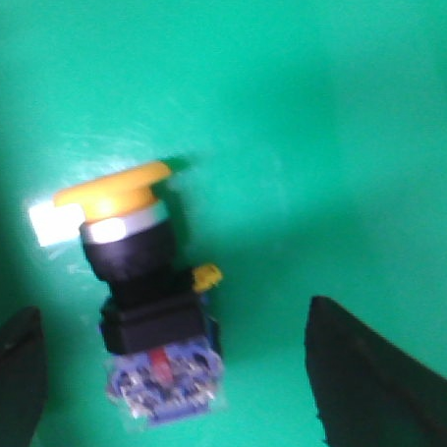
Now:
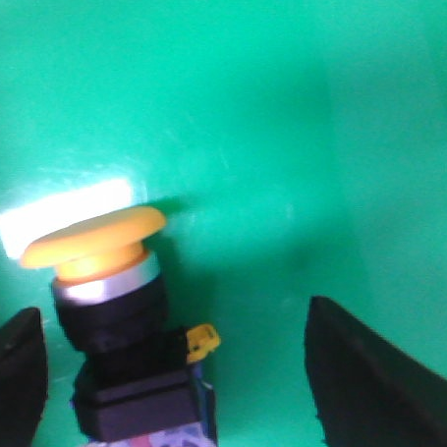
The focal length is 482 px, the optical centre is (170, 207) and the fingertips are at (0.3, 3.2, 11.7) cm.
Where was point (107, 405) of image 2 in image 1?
[128, 324]
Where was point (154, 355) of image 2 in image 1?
[165, 283]
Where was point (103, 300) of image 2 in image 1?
[121, 237]
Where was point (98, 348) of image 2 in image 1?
[119, 275]
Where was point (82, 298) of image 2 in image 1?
[103, 235]
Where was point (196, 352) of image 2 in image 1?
[201, 282]
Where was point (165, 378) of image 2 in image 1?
[174, 300]
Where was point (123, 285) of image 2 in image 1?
[137, 224]
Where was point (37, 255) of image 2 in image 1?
[66, 197]
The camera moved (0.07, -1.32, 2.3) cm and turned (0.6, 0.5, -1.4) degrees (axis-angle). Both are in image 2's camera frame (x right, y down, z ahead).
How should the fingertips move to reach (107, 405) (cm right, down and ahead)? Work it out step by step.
Match in image 1: (128, 324)
Lens distortion: small
Without the rotation = (128, 324) rotated by (-0.6, -0.5, 1.4) degrees = (121, 328)
Disparity in y = 328 - 405 = -77 px
Pixels from centre = 328 - 207 = 121 px
Depth = (focal length * move down - pixels from centre * move ahead) / disparity = (482 * (-1.32) - 121 * 2.3) / (-77) = (-636.24 - 278.3) / (-77) = -914.54 / (-77) = 11.9 cm
Right of the camera = (x - centre x) * depth / focal length = (107 - 170) * 11.9 / 482 = -1.6 cm
Down from the camera = (y - centre y) * depth / focal length = (405 - 207) * 11.9 / 482 = 4.9 cm
From the fingertips = (right, down, depth) - fingertips = (-1.6, 4.9, 11.9) - (0.3, 3.2, 11.7) = (-1.9, 1.7, 0.2) cm
Between the fingers? maybe
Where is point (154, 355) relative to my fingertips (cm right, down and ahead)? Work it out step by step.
Match in image 1: (165, 283)
Lens distortion: small
Without the rotation = (165, 283) rotated by (-0.6, -0.5, 1.4) degrees = (159, 288)
Disparity in y = 288 - 355 = -67 px
Pixels from centre = 288 - 207 = 81 px
Depth = (focal length * move down - pixels from centre * move ahead) / disparity = (482 * (-1.32) - 81 * 2.3) / (-67) = (-636.24 - 186.3) / (-67) = -822.54 / (-67) = 12.3 cm
Right of the camera = (x - centre x) * depth / focal length = (154 - 170) * 12.3 / 482 = -0.4 cm
Down from the camera = (y - centre y) * depth / focal length = (355 - 207) * 12.3 / 482 = 3.8 cm
From the fingertips = (right, down, depth) - fingertips = (-0.4, 3.8, 12.3) - (0.3, 3.2, 11.7) = (-0.7, 0.6, 0.6) cm
Between the fingers? yes
